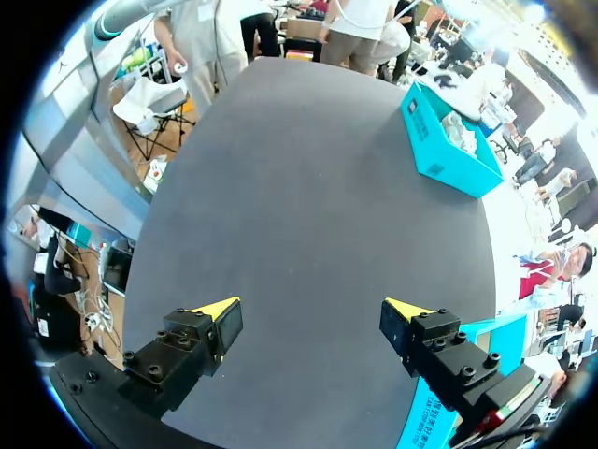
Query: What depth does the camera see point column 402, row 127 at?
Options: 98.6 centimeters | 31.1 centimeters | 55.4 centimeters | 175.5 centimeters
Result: 55.4 centimeters
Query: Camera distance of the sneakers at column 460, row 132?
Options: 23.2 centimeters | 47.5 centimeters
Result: 47.5 centimeters
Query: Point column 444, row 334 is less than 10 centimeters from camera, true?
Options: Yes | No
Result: Yes
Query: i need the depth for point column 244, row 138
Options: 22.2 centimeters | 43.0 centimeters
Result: 43.0 centimeters
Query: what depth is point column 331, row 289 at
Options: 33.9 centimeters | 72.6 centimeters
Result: 33.9 centimeters
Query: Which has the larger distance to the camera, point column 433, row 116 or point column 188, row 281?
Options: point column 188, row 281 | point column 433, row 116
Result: point column 433, row 116
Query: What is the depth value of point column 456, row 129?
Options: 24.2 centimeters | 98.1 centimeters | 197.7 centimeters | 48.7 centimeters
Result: 48.7 centimeters
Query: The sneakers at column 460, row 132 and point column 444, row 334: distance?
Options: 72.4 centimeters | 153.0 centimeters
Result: 72.4 centimeters
